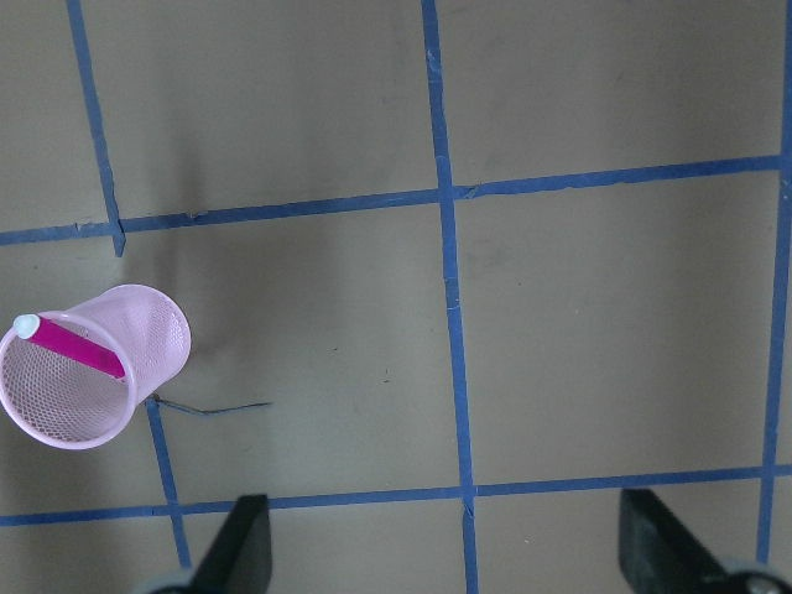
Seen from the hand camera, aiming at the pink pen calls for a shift up.
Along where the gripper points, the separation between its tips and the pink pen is one hundred sixty-nine millimetres.
